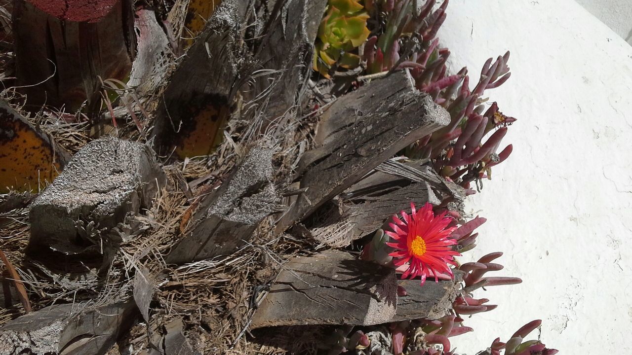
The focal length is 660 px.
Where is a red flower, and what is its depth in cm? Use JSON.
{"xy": [422, 243], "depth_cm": 47.8}
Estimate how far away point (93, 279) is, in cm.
45.7
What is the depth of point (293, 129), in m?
0.579
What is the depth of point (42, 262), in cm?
45.4
